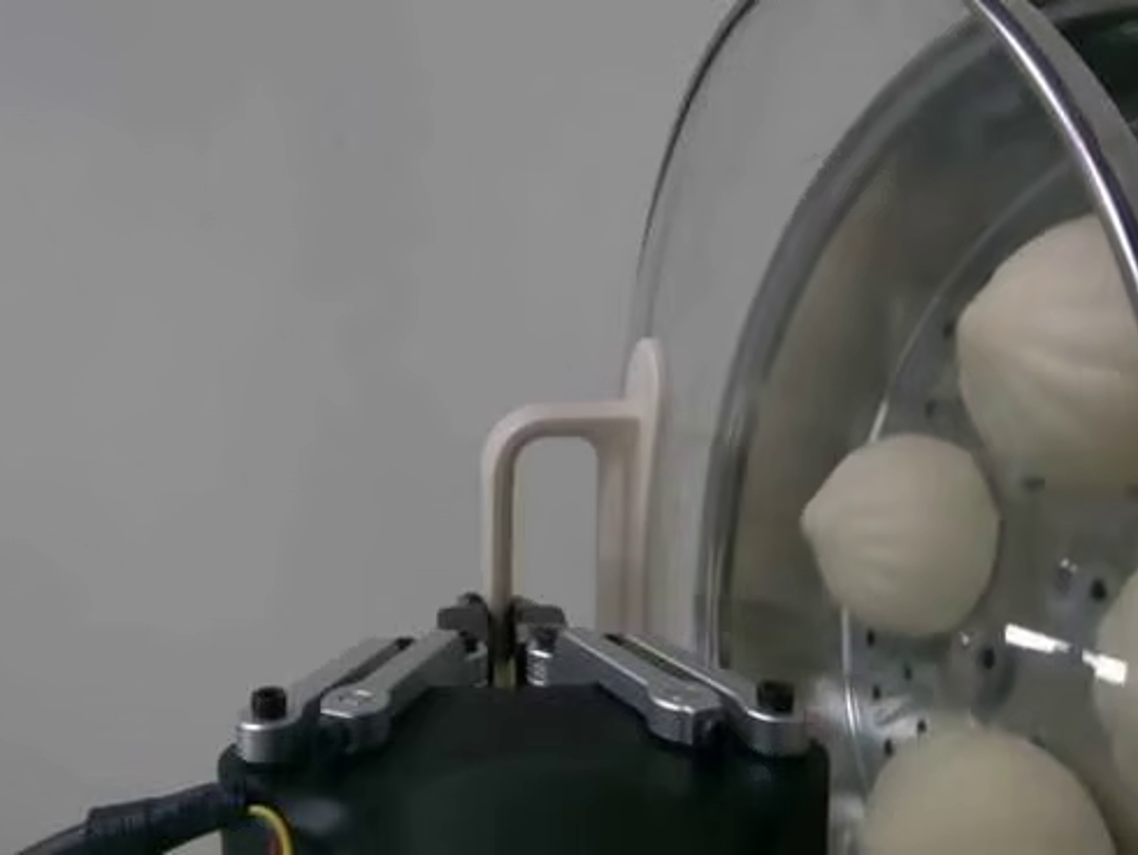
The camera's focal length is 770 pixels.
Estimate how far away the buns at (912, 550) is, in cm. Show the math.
Actual size ≈ 7.1 cm
Endpoints: (869, 445), (945, 630)
Size in the image = √((945 − 869)² + (630 − 445)²) = 200 px
Depth = focal length × actual size ÷ size in the image = 770 × 7.1 ÷ 200 = 27.3 cm
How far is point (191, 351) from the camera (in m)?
0.568
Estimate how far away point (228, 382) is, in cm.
56.8
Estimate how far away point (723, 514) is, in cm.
35.4
